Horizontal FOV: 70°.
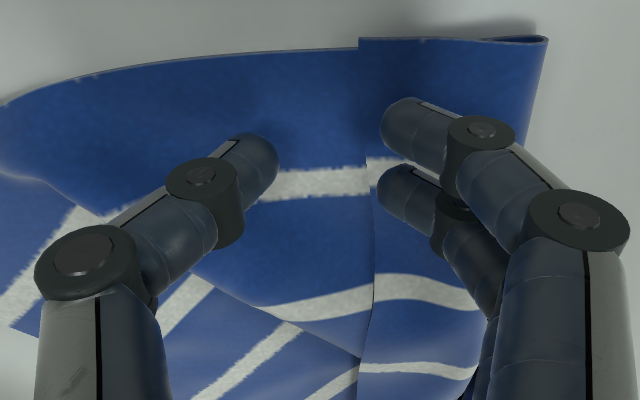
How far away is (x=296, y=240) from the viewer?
6.27 inches

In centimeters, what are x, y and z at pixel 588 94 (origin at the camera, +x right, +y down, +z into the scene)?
(8.1, -3.2, 13.8)

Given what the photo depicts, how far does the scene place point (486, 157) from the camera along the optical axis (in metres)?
0.087

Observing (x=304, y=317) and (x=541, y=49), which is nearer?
(x=541, y=49)

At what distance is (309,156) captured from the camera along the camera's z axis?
0.144 m

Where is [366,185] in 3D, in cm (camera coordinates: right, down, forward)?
(1.6, -0.5, 15.2)

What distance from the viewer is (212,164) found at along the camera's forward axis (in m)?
0.103

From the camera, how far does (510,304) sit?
0.064 metres

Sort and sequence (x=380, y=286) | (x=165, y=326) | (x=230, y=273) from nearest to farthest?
(x=230, y=273), (x=380, y=286), (x=165, y=326)

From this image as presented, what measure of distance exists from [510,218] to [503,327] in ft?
0.074

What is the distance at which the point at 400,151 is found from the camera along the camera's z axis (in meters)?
0.105

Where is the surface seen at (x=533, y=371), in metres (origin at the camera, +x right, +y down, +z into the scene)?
(0.025, 0.020, 0.053)

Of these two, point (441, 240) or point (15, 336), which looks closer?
point (441, 240)

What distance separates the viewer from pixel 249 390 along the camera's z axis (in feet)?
0.753

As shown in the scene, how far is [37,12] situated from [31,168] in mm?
41

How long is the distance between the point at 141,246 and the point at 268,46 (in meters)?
0.066

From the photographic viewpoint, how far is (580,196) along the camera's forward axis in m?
0.076

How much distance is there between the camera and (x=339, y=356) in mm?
216

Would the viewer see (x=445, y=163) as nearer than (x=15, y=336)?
Yes

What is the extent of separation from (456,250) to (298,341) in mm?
126

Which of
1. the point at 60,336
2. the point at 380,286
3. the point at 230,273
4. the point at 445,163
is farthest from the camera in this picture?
the point at 380,286

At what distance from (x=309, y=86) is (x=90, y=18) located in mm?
58

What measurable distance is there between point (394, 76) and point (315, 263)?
7.1cm
